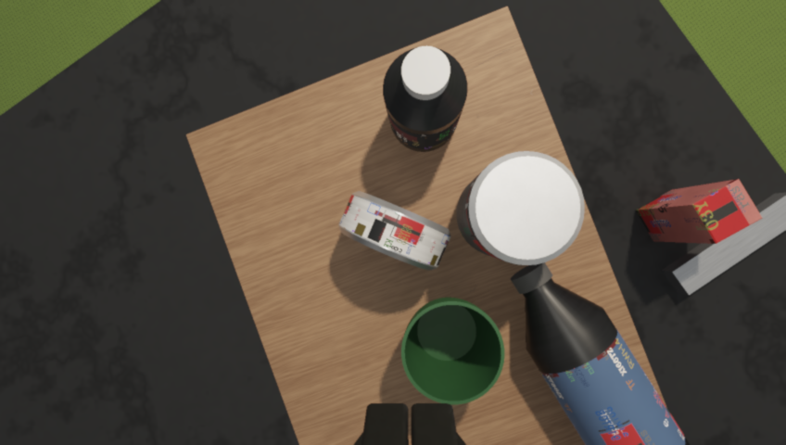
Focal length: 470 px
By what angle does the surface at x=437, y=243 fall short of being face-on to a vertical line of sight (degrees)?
~54°
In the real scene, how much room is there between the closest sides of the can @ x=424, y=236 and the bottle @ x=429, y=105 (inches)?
~2 inches
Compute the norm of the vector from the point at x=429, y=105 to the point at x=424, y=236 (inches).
~4 inches
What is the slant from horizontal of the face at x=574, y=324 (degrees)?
~31°
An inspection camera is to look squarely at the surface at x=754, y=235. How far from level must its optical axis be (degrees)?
~90°
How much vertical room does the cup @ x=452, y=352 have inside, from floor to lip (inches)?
~3 inches
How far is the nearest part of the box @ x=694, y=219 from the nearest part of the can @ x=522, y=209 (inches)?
~3 inches
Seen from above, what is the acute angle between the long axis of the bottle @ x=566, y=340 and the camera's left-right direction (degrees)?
~58°
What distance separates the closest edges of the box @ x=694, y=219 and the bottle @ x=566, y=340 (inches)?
~3 inches
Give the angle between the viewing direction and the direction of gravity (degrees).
~3°
